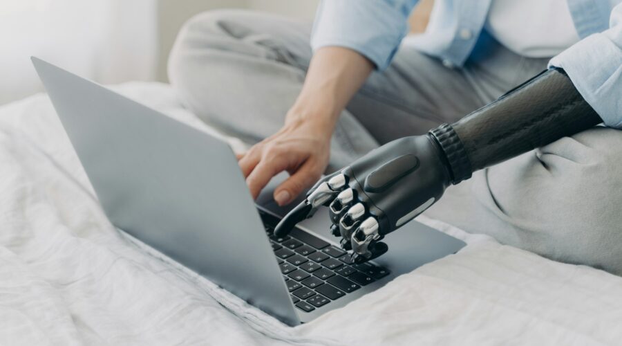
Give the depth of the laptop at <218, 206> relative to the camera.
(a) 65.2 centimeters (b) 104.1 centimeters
b
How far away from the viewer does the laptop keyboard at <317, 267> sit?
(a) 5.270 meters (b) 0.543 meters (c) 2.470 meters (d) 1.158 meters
d
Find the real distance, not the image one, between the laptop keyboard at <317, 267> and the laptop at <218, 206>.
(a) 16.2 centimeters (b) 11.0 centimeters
a
